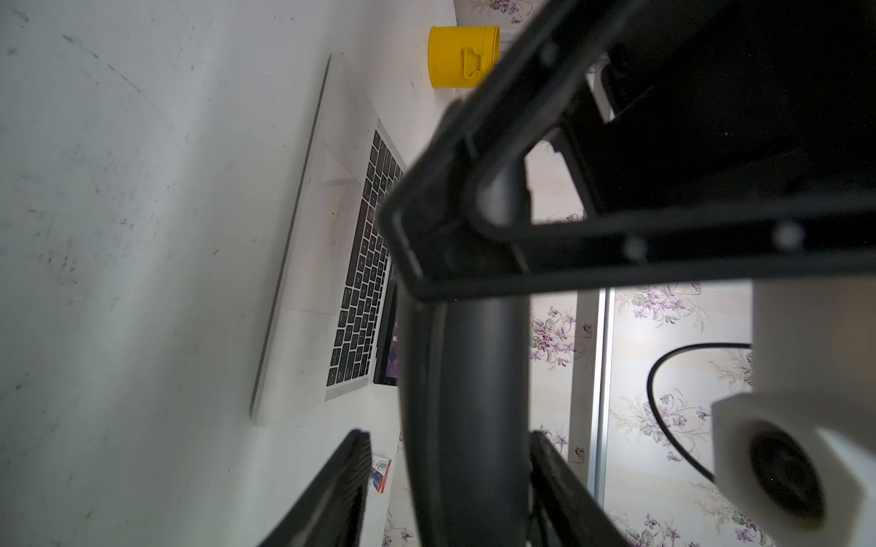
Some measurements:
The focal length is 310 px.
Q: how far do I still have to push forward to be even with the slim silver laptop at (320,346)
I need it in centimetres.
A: ~17.1 centimetres
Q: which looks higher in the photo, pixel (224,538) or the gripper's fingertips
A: the gripper's fingertips
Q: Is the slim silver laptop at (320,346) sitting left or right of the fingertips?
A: left
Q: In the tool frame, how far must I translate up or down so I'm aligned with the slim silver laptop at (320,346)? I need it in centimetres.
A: 10.5 centimetres down
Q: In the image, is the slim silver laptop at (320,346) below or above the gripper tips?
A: above
